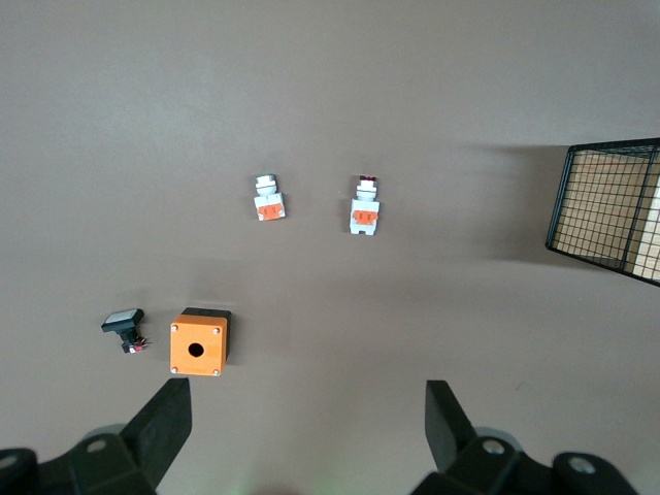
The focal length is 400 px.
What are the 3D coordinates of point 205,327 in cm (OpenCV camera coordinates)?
(-17.8, 10.5, 55.7)

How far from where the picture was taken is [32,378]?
625mm

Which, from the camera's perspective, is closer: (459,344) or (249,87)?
(249,87)

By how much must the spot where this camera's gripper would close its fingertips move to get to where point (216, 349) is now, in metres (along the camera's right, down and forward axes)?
(-0.155, 0.075, 0.400)

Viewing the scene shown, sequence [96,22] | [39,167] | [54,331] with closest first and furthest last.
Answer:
1. [96,22]
2. [39,167]
3. [54,331]

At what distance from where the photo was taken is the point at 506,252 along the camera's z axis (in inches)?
24.36

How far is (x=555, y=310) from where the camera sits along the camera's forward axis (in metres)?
0.642

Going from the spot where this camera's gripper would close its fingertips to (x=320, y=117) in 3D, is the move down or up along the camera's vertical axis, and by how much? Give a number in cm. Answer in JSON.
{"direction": "up", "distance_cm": 25.3}

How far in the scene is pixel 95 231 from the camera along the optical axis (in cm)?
58.3

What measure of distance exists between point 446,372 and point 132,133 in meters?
0.602

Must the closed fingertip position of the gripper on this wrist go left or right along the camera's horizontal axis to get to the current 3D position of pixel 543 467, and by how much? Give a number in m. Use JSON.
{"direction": "right", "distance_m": 0.066}

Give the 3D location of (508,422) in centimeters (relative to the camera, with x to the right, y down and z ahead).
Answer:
(30.2, 29.3, 68.3)

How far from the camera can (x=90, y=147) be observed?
0.558 metres

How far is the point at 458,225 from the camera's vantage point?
0.607m

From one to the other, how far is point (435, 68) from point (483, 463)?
56.5 centimetres

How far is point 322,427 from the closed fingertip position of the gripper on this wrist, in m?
0.556

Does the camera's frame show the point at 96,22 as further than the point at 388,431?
No

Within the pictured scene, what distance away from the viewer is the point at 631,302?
64.5 cm

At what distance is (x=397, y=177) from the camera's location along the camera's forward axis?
0.588 meters

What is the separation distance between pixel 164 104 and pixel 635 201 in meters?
0.617

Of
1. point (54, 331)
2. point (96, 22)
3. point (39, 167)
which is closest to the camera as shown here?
point (96, 22)

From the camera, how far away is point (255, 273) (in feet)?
1.998

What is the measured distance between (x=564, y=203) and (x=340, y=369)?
430 millimetres

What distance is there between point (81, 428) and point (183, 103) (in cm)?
54.4

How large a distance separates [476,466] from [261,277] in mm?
533

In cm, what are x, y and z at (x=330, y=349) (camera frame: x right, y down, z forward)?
(-0.4, 15.5, 64.0)
